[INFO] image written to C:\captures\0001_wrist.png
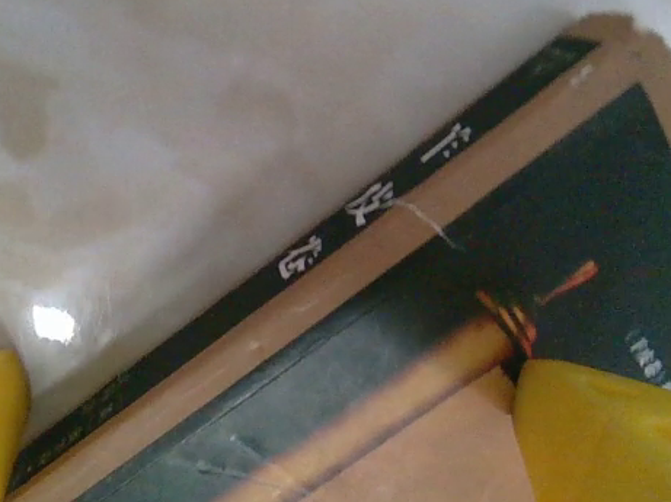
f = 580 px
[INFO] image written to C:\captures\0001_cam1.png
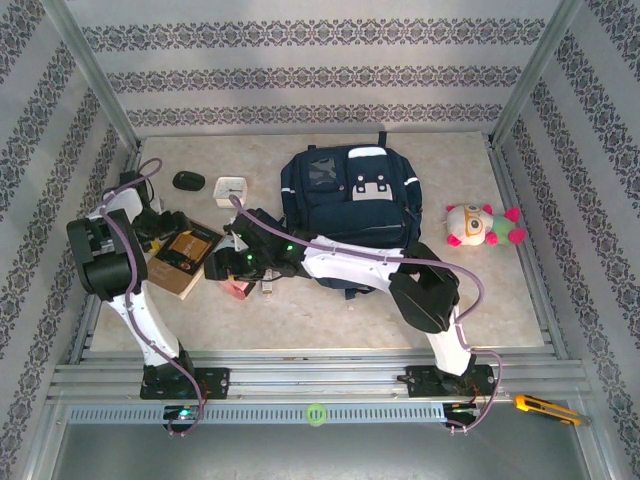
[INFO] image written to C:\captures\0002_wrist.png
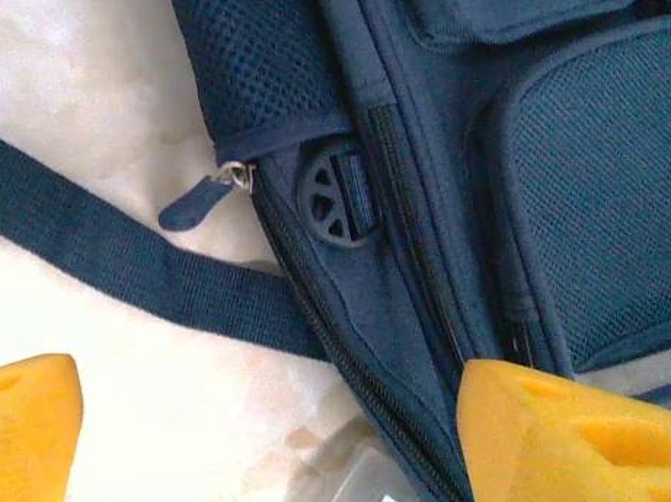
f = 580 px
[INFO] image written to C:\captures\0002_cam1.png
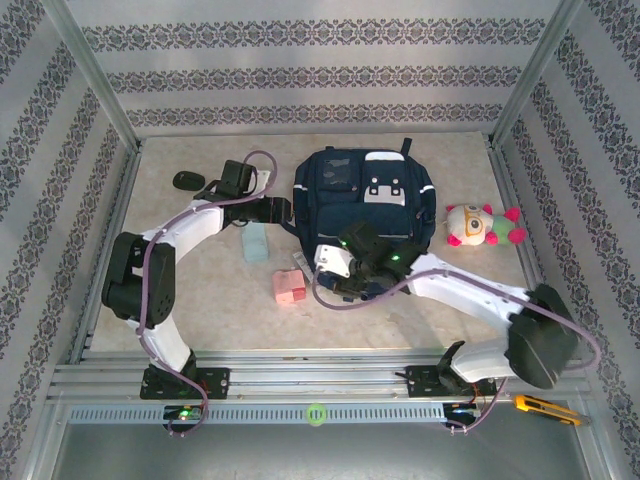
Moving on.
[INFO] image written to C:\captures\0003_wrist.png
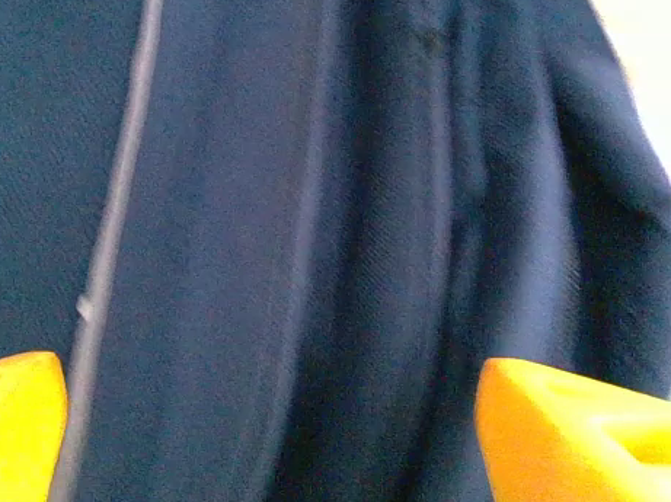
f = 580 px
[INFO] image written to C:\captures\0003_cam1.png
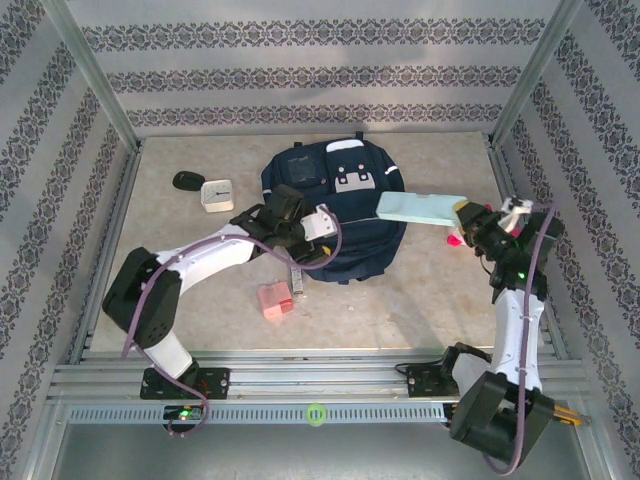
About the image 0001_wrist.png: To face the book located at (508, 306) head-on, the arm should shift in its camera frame up.
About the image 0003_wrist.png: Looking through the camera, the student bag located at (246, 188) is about 14 cm away.
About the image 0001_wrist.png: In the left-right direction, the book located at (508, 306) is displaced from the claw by 4 cm right.
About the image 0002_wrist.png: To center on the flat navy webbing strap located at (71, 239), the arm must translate left.
